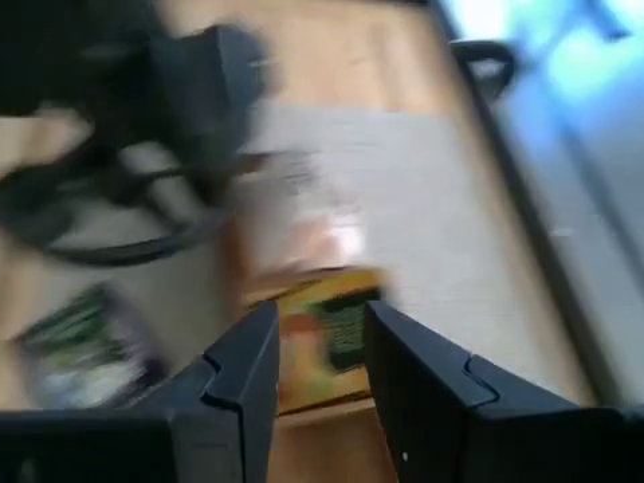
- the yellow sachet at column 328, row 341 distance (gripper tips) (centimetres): 13.6
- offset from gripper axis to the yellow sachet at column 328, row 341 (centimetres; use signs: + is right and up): (1.1, -8.0)
